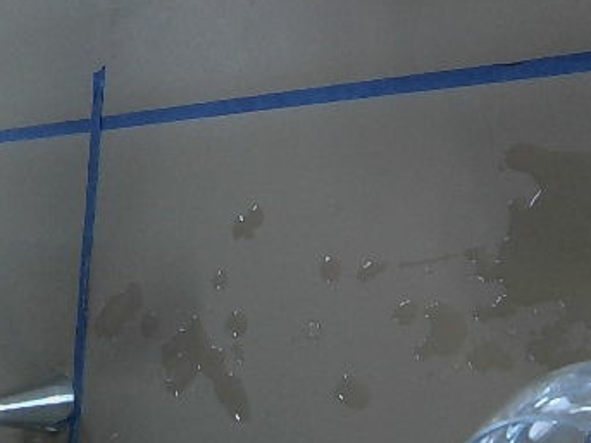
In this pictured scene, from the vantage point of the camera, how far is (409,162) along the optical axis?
0.425 metres

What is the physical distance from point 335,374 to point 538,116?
0.177m

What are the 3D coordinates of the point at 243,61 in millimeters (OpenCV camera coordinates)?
(-32, -100, 500)

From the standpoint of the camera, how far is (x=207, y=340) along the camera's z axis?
497mm

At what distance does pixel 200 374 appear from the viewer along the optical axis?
497mm

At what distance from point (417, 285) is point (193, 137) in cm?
18.6

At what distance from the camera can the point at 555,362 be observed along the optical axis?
1.212 feet

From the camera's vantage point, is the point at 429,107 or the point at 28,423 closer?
the point at 429,107

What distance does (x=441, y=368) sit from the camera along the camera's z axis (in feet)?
1.326

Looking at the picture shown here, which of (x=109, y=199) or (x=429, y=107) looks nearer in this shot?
(x=429, y=107)

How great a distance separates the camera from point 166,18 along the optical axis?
544 millimetres

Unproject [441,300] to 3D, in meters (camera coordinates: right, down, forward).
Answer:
(0.075, 0.041, 0.407)

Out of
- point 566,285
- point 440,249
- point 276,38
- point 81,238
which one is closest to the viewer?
point 566,285

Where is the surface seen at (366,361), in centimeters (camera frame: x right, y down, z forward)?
(3.8, 7.5, 43.1)

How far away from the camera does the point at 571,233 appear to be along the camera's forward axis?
36.9 cm

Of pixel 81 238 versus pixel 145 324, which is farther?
pixel 81 238

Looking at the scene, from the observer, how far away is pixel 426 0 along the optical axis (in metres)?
0.426

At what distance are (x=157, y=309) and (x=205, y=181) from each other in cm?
8.6

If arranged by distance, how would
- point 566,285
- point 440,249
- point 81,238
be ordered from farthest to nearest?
point 81,238 > point 440,249 > point 566,285

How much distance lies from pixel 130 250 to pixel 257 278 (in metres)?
0.107

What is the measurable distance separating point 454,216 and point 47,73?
1.149 feet

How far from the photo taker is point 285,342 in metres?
0.463

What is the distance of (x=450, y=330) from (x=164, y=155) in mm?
230
